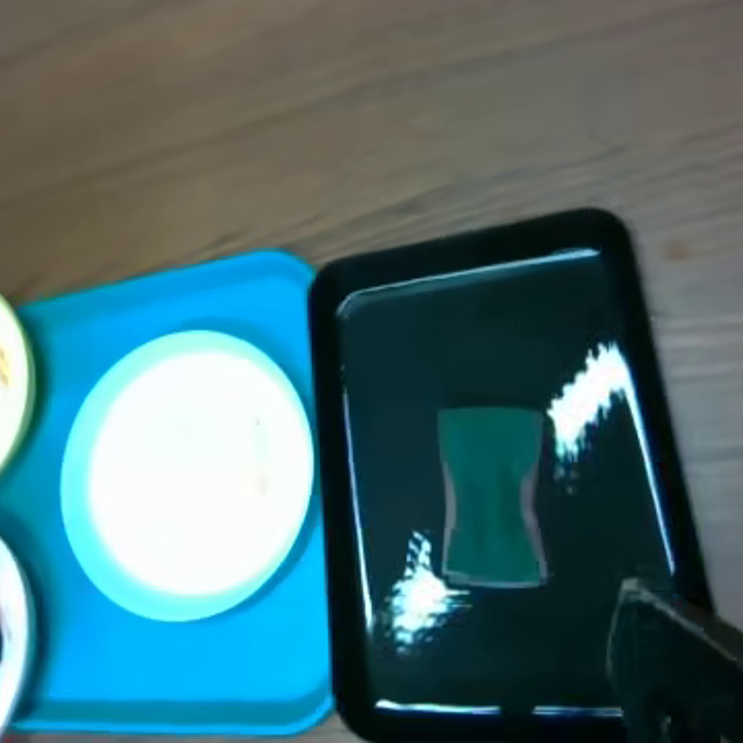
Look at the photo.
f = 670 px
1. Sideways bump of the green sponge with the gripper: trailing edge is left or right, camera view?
left
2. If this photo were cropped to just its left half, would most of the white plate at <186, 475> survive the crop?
yes
